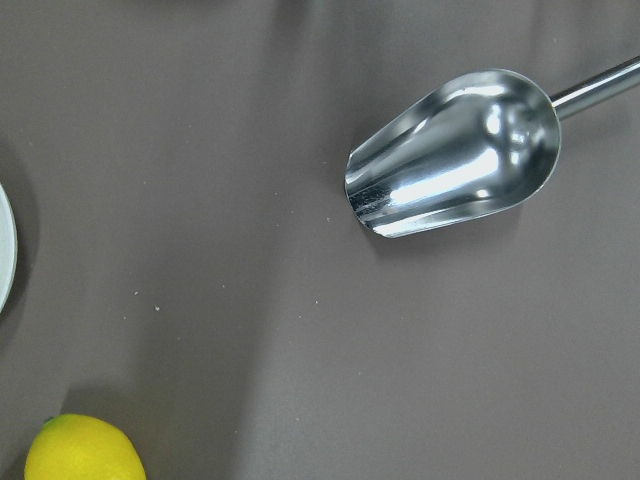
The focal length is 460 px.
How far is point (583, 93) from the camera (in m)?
0.319
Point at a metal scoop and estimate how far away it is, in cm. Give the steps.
Pixel: (474, 149)
Opposite edges: (477, 72), (515, 204)
Size in the image = √((515 - 477)² + (204 - 72)²) = 137 px
Physical size ≈ 9.6 cm
Depth = focal length × physical size / size in the image = 460 × 9.6 / 137 = 32.2 cm
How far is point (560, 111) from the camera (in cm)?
32.1
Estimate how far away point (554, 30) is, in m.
0.356
